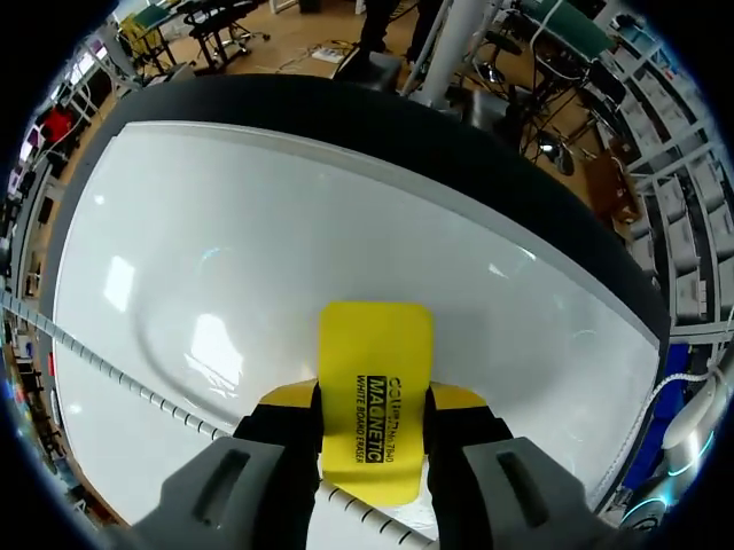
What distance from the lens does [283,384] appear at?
11.8cm

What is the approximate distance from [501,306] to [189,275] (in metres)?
0.20

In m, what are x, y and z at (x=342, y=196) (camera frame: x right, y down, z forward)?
(-0.018, -0.050, 0.136)

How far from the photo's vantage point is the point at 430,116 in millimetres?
155

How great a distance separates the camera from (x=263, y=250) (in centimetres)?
12.7

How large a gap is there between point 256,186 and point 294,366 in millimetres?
111

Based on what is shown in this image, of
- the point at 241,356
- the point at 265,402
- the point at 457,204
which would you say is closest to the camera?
the point at 265,402

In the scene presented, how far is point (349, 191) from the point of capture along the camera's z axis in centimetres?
13.7

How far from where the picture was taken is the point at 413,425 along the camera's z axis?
0.290 ft

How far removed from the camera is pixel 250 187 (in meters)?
0.13

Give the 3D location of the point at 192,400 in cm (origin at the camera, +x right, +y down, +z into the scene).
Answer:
(-11.7, 7.7, 10.9)

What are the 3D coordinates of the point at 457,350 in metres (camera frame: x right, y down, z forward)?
(0.048, 0.040, 0.129)

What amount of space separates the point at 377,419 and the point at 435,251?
0.311 feet

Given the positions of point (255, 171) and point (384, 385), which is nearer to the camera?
point (384, 385)

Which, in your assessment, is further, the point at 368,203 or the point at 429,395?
the point at 368,203

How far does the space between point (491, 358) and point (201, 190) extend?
221 mm

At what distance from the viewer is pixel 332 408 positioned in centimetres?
8.9

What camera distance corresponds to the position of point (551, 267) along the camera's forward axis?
0.14 meters

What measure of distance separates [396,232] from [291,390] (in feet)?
0.32

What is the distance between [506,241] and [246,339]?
0.17m

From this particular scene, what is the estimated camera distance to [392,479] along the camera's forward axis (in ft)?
0.27

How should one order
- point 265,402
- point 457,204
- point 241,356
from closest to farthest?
point 265,402, point 241,356, point 457,204

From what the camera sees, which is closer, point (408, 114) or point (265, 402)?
point (265, 402)
